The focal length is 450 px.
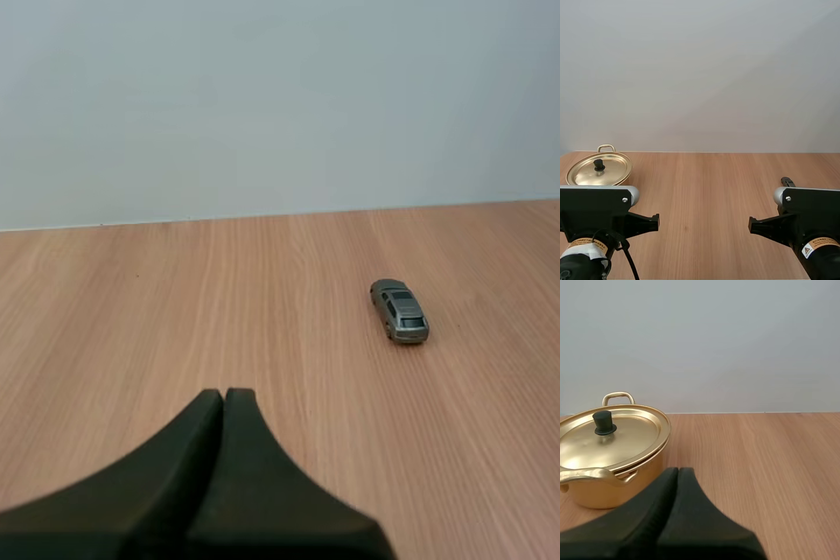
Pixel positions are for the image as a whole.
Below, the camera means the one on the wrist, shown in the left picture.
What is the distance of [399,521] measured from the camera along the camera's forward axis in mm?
215

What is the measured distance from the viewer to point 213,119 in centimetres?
43.0

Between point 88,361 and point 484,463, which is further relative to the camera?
point 88,361

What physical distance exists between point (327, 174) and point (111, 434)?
0.322m

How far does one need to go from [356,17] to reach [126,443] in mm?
376

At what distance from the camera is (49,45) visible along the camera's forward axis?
385 millimetres

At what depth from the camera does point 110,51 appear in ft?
1.280

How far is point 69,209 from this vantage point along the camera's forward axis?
478 millimetres

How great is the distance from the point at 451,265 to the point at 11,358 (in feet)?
1.175

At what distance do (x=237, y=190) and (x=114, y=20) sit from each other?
7.25 inches

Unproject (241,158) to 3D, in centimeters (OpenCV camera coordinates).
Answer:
(-3.8, -12.2, 45.4)

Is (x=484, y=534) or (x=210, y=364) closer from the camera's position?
(x=484, y=534)

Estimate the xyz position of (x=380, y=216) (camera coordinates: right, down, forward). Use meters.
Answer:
(0.106, -0.067, 0.477)

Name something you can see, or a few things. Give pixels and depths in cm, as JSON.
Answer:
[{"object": "car", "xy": [401, 311], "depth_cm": 31.3}]

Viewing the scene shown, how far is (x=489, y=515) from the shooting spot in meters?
0.216

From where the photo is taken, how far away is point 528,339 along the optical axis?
314 millimetres

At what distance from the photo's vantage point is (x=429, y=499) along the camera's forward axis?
223 millimetres

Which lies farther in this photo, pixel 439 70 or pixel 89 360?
pixel 439 70
